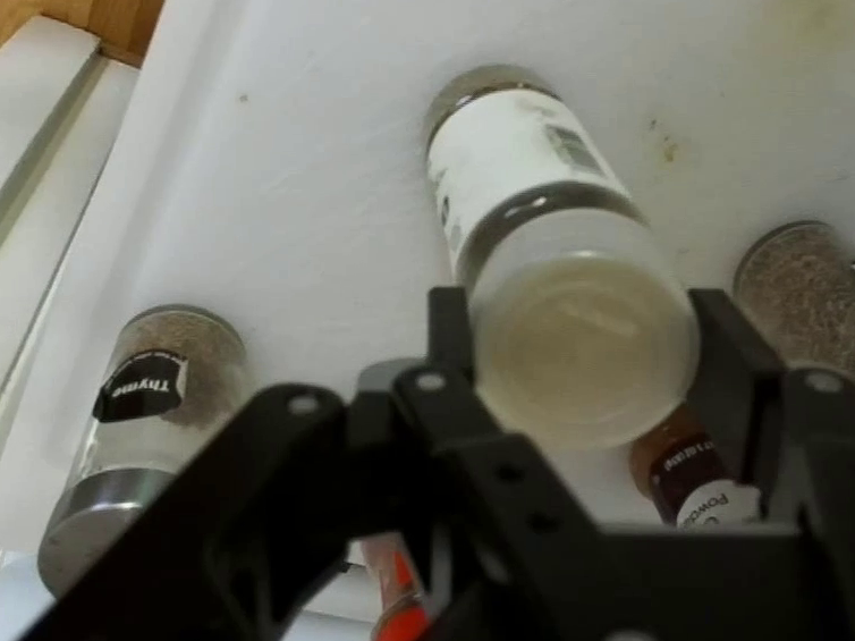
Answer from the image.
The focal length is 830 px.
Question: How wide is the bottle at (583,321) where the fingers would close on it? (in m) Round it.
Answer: That'd be about 0.04 m.

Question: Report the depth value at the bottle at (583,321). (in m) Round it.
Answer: 0.15 m.

